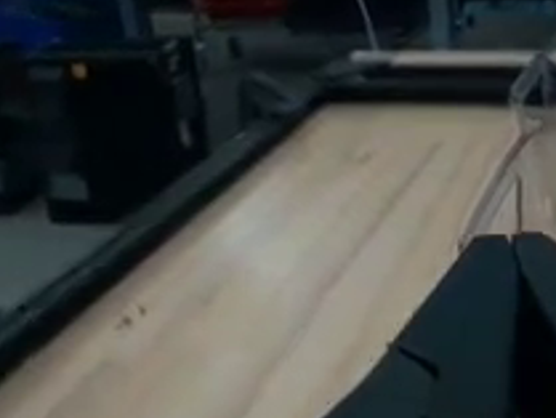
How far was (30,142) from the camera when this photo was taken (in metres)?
2.812

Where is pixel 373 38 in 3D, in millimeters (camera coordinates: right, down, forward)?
(330, -581, 2897)

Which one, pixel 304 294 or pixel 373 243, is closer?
pixel 304 294

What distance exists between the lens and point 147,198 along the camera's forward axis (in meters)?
2.646

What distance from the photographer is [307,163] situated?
67.2 centimetres

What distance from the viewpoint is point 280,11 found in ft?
11.086

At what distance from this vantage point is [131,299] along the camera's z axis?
514 millimetres

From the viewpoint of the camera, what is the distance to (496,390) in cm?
6.7

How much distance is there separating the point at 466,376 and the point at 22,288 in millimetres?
2388

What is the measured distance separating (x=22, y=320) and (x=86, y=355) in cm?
4.0

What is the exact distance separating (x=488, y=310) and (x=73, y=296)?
446 millimetres

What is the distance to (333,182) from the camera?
631 mm

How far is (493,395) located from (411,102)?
731 millimetres

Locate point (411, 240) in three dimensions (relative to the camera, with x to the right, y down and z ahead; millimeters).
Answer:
(83, 19, 529)

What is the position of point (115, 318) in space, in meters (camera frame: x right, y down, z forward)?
(-0.085, 0.058, 0.497)

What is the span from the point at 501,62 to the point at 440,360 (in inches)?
32.65

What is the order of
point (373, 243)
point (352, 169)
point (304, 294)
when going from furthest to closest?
point (352, 169), point (373, 243), point (304, 294)

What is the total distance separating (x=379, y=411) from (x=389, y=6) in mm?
2910

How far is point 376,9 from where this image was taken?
2871 millimetres

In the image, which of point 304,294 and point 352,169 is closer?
point 304,294

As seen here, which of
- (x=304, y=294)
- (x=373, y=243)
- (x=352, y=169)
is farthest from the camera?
(x=352, y=169)

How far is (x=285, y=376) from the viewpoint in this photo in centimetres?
42.0
